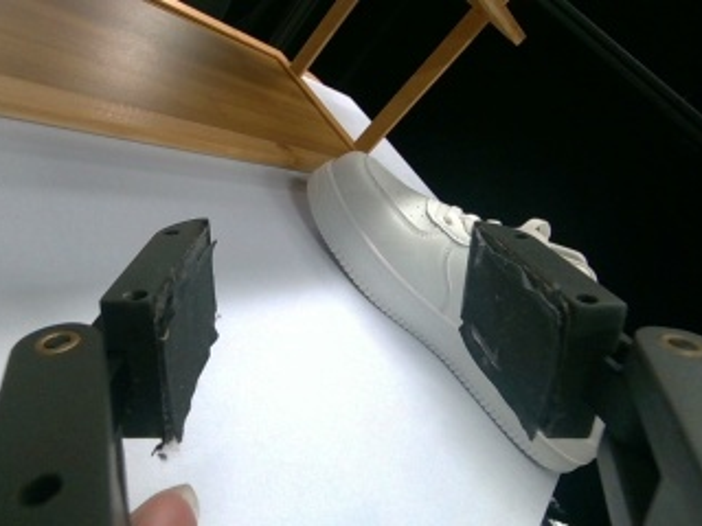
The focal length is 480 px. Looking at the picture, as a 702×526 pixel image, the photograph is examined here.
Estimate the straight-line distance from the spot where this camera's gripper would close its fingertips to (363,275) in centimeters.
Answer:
21.9

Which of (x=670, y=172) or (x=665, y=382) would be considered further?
(x=670, y=172)

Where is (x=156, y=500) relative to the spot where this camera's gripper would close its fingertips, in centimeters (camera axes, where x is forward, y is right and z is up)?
(2.3, -5.1, -7.3)

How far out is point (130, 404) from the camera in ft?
0.25

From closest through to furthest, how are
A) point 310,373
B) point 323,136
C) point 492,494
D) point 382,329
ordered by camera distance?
point 310,373
point 492,494
point 382,329
point 323,136

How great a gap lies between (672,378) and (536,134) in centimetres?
130.8

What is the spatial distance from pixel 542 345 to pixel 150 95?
11.71 inches

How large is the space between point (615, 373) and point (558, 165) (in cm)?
127.7

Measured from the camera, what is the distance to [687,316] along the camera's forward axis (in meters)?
1.12

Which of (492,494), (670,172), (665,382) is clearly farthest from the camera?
(670,172)

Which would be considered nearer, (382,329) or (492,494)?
(492,494)

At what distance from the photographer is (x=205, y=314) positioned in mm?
97

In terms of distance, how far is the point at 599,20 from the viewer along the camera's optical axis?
46.56 inches

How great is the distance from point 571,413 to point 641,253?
1.25 metres

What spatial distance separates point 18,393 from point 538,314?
8.1 cm

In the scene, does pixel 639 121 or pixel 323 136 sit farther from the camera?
pixel 639 121

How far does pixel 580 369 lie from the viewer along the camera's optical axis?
8.2 centimetres

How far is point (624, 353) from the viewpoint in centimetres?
8.1

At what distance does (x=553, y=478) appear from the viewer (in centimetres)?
34.4

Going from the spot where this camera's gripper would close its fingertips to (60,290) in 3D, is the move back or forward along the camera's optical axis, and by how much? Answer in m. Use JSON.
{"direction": "forward", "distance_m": 0.060}

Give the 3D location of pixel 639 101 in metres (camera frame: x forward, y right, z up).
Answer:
(1.145, 0.659, 0.371)

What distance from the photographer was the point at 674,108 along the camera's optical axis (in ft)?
3.66

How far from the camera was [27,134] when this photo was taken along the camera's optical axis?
0.21 metres

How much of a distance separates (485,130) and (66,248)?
127.7 cm

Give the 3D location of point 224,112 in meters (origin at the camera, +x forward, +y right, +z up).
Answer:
(0.361, -0.098, 0.116)

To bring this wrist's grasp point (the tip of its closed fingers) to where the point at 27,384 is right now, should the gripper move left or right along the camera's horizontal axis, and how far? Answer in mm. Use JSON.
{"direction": "left", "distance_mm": 38}

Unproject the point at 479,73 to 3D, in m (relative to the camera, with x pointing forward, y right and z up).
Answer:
(1.316, 0.343, 0.513)
